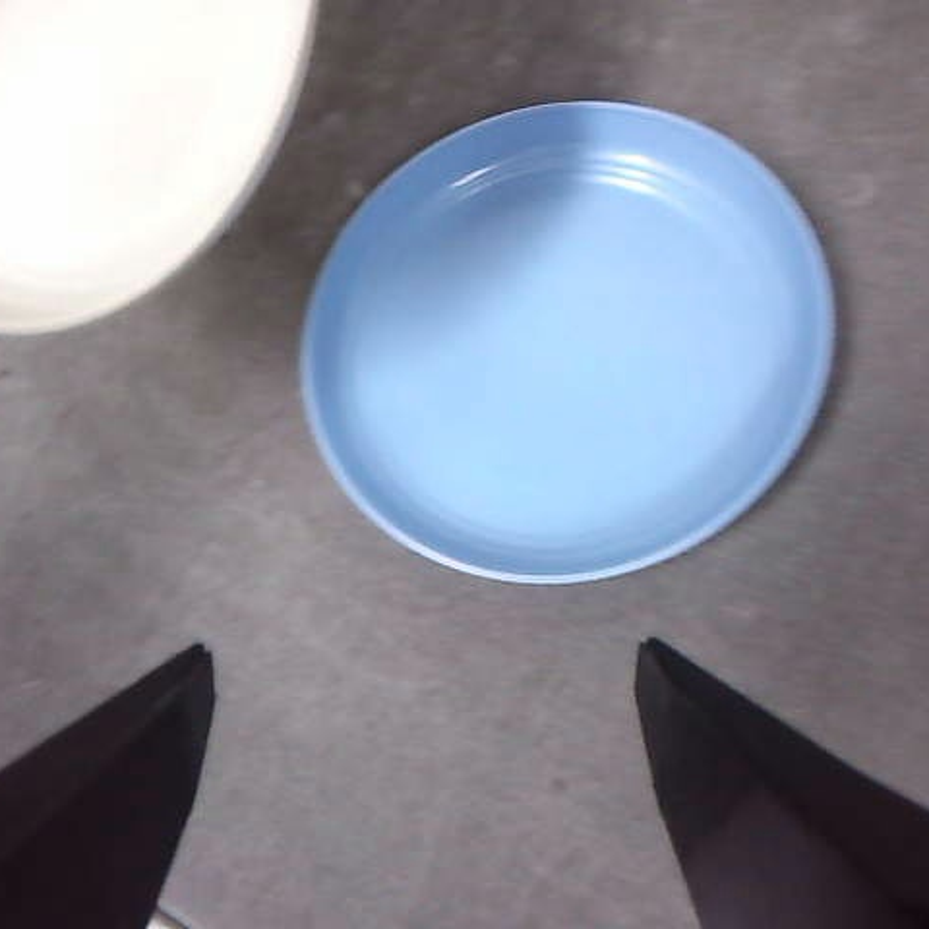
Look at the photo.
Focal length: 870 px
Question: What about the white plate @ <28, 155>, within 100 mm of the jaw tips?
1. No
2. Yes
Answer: 1.

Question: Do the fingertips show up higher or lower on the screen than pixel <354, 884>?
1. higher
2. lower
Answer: 1.

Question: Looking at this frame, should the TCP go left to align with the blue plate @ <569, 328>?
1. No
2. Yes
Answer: 1.

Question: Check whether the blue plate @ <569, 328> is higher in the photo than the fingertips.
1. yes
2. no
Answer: 1.

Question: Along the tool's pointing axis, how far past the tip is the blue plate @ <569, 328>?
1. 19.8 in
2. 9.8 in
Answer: 2.

